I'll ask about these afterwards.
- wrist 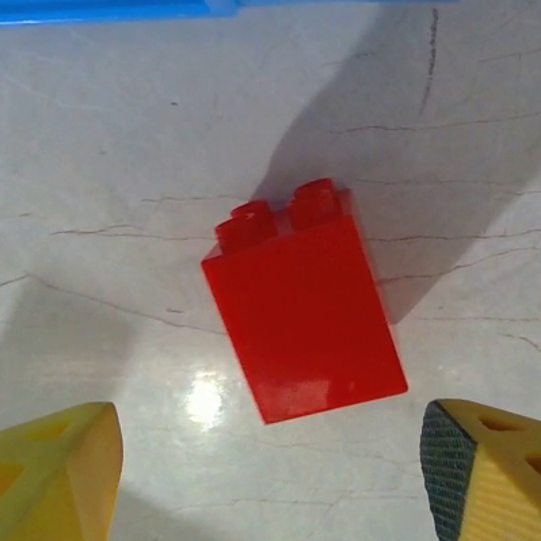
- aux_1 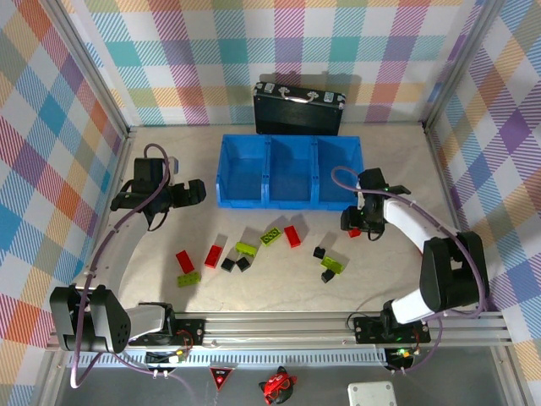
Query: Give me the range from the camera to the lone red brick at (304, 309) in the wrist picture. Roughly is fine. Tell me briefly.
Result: I'd say 11 cm.
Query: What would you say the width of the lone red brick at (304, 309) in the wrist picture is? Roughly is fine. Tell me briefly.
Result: Probably around 3 cm.
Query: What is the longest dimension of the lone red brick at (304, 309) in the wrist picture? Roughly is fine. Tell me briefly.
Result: That's around 5 cm.
